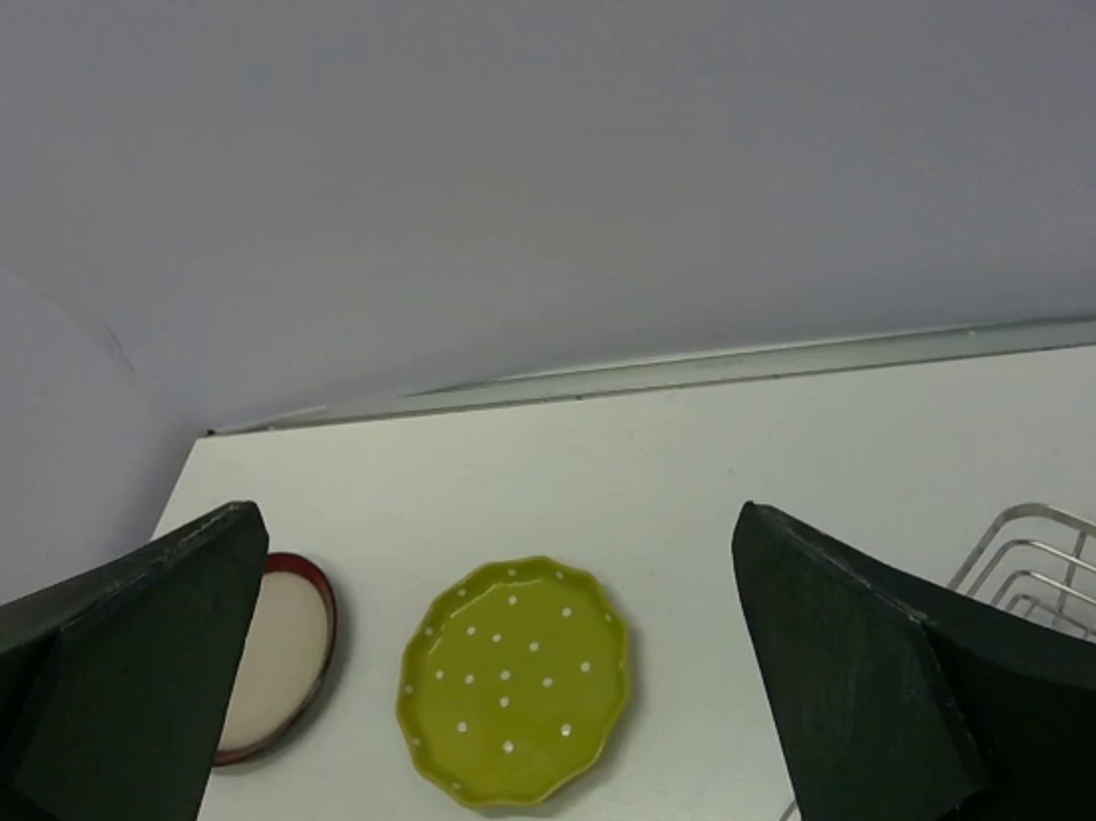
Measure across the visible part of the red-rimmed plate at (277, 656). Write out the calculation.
Real size: about 17.0 cm
Opposite edges: (262, 749), (312, 562)
Apparent size = sqrt((312 - 262)^2 + (749 - 562)^2) = 194 px
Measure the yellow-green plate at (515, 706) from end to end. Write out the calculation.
Real size: about 18.8 cm
Opposite edges: (515, 560), (515, 806)
Apparent size = 806 - 560 = 246 px
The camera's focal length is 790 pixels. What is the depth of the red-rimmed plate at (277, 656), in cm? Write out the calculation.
Depth = focal length * real size / apparent size = 790 * 17.0 / 194 = 69.2 cm
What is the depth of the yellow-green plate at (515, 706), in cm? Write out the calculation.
Depth = focal length * real size / apparent size = 790 * 18.8 / 246 = 60.4 cm
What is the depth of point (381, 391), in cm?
89.7
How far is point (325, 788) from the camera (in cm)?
63.4
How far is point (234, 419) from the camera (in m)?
0.988
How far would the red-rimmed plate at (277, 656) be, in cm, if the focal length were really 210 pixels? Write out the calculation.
Depth = focal length * real size / apparent size = 210 * 17.0 / 194 = 18.4 cm
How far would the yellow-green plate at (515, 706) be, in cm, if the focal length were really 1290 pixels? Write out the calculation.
Depth = focal length * real size / apparent size = 1290 * 18.8 / 246 = 98.6 cm
